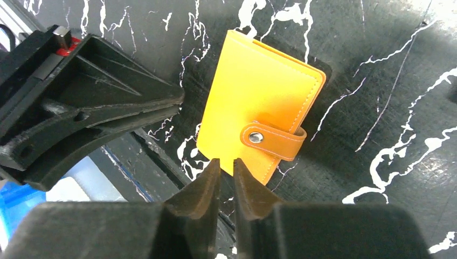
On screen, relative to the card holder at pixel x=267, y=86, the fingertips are lower.
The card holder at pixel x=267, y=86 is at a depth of 6.0 in.
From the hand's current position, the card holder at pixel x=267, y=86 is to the right.
